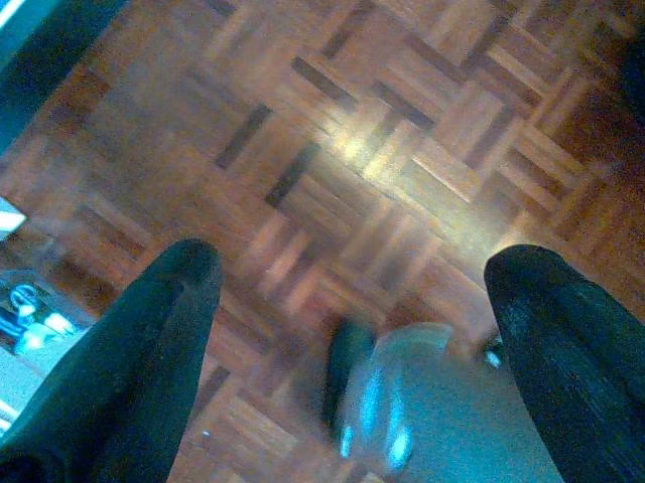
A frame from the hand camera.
which farther the point at <114, 316> vs the point at <51, 89>:
The point at <51, 89>.
camera-nearest of the point at <606, 314> and the point at <448, 180>:
The point at <606, 314>.
the point at <539, 194> range from camera:
63.2 centimetres.
camera-to-point at <297, 163> distance:
61.9 centimetres.
the point at <539, 194> to the point at <51, 89> straight line:
75.6 centimetres.
viewer distance to the point at <425, 46>:
63.6 centimetres.
the point at <297, 163> to the point at <425, 46> straight line:
27.7 centimetres.
